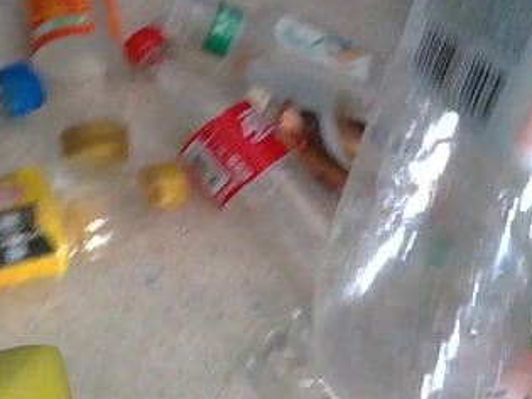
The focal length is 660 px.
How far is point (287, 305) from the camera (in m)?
0.444
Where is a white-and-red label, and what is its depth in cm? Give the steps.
Position in the image: (237, 144)
Edge pixels: (196, 179), (267, 122)
Size in the image = √((267 - 196)² + (179 - 122)²) = 91 px
Real size ≈ 5.8 cm
Depth = focal length × real size / size in the image = 660 × 5.8 / 91 = 42.1 cm
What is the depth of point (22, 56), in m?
0.440
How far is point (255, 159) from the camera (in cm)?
41.2
